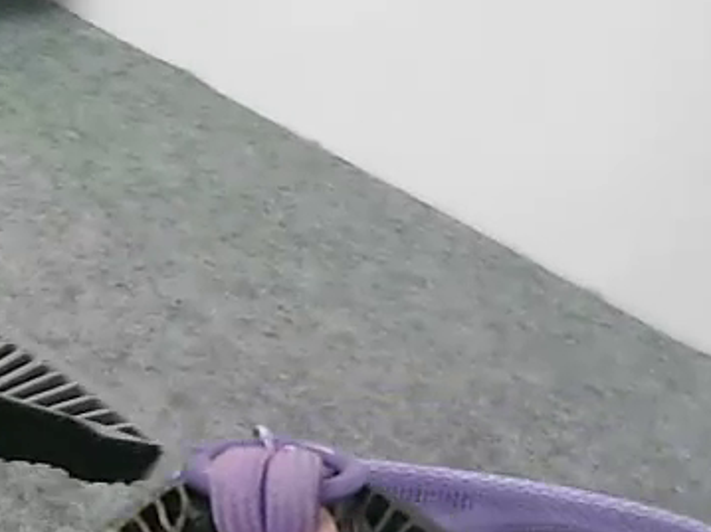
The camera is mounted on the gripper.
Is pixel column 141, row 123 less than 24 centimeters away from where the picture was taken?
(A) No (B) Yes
(A)
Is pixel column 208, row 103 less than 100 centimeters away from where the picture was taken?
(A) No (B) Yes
(B)
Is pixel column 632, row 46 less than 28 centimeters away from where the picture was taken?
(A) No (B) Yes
(A)
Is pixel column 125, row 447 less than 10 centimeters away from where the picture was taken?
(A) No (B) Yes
(A)
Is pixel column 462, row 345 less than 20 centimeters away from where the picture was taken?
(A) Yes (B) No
(B)
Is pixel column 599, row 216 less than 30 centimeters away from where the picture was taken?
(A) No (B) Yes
(A)
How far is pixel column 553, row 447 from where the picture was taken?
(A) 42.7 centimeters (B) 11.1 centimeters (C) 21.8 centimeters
(A)
